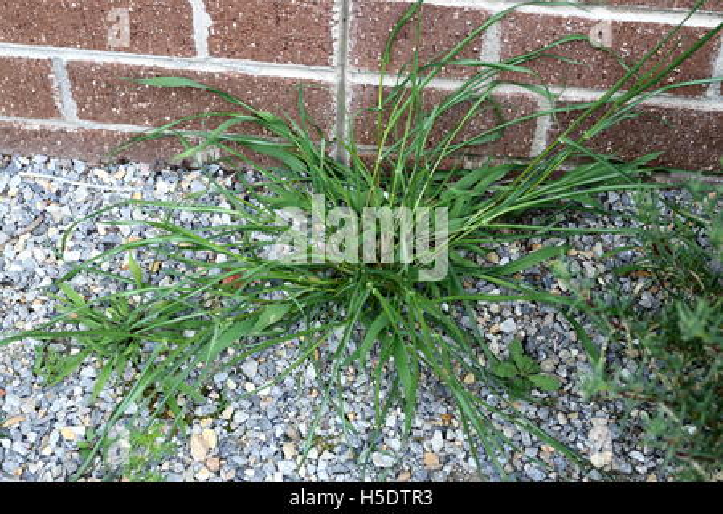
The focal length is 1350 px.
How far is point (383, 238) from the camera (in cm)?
110.2
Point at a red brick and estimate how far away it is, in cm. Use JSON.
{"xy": [180, 103], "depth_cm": 121.0}
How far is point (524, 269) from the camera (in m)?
1.143
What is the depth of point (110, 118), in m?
1.232
